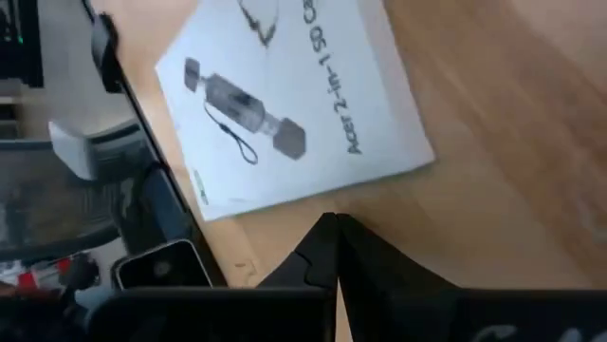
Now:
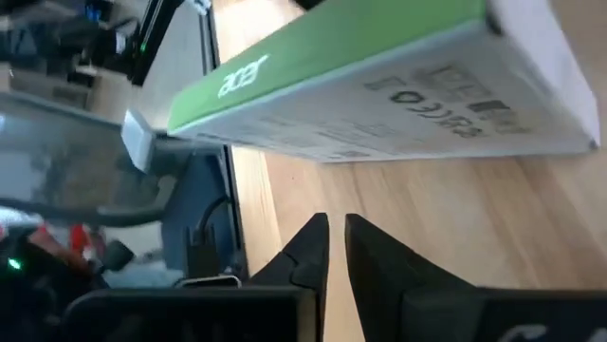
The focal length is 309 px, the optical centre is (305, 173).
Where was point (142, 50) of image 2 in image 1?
[21, 43]
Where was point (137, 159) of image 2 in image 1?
[79, 170]
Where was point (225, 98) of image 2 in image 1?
out of view
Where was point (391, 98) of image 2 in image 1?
moved
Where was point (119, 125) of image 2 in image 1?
[50, 142]
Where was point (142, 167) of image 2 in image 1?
[89, 176]
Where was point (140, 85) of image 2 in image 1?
[40, 86]
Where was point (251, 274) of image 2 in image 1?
[203, 232]
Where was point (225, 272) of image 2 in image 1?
[173, 239]
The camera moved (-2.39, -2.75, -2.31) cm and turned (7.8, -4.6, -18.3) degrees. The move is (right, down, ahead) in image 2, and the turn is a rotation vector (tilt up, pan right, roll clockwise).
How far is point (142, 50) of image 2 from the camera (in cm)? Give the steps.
In image 1: (21, 43)
Lens distortion: small
With the camera's turn undone = (21, 43) rotated by (-7.8, 4.6, 18.3) degrees = (119, 28)
Disparity in x = 119 - 142 = -23 px
Pixels from centre = 119 - 305 = -186 px
Depth = (focal length * move right - pixels from centre * move ahead) / disparity = (309 * (-2.39) - (-186) * (-2.31)) / (-23) = (-738.51 - 429.66) / (-23) = -1168.17 / (-23) = 50.8 cm
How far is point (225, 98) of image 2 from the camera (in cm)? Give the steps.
In image 1: out of view, so can't triangulate
Estimated depth: about 8.6 cm
